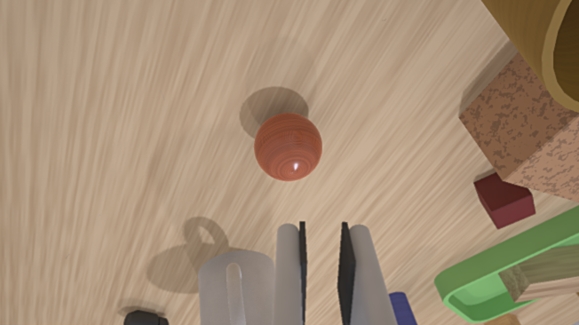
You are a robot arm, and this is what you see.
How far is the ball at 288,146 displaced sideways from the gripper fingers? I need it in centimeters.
1.0 centimeters left

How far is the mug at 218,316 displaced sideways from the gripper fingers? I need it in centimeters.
6.1 centimeters left

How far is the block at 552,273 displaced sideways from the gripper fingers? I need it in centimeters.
24.8 centimeters right

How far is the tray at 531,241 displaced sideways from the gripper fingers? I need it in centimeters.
21.7 centimeters right

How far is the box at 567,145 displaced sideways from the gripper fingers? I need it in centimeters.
13.9 centimeters right

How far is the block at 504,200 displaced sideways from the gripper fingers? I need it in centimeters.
15.0 centimeters right

